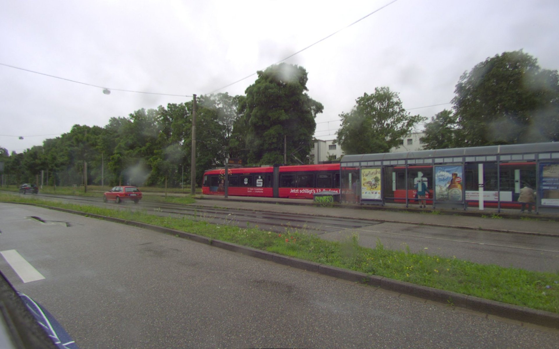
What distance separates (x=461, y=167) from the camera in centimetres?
1389

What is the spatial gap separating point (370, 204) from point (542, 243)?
7.39 metres

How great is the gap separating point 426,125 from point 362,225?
46426 mm

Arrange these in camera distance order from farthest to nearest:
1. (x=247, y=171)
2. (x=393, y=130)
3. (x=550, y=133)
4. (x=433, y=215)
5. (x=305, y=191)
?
(x=393, y=130)
(x=550, y=133)
(x=247, y=171)
(x=305, y=191)
(x=433, y=215)

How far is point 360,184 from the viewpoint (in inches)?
676

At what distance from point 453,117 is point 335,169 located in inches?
1621

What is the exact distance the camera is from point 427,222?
12041mm

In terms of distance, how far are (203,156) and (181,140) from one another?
10.7 meters

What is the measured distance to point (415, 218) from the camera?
13113 mm

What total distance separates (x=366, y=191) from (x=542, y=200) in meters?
7.55

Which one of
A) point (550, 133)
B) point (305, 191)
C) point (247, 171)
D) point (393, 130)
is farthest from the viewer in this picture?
point (393, 130)

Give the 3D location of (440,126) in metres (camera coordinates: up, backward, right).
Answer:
(8.56, -54.18, 30.93)

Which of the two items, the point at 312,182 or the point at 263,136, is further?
the point at 263,136

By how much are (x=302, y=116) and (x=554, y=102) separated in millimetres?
30109

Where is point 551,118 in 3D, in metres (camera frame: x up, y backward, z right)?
(6.60, -35.78, 33.99)

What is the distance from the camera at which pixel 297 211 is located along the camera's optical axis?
662 inches

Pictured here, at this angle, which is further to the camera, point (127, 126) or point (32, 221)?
point (127, 126)

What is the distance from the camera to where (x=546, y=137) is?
33268mm

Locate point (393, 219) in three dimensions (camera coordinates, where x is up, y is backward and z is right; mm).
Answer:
(-1999, -13004, 5295)

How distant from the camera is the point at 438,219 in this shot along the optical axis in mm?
12694

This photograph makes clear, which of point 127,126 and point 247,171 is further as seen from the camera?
point 127,126

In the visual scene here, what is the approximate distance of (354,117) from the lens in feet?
156

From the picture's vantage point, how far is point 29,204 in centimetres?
1984
